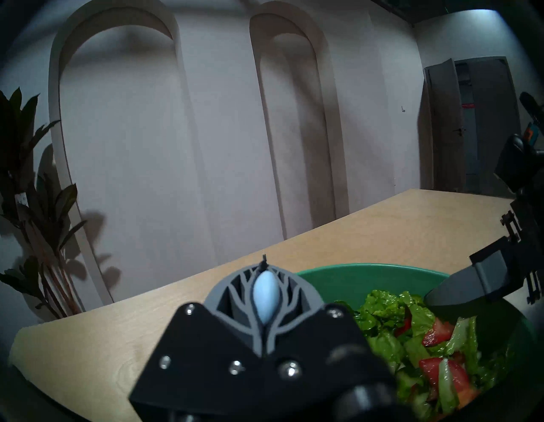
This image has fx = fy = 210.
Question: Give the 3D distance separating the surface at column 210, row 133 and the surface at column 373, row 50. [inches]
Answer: 84.3

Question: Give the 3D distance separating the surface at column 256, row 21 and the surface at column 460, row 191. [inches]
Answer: 152.6

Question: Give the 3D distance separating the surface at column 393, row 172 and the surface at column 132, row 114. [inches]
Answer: 103.6

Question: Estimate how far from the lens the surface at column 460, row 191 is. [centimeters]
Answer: 297.9

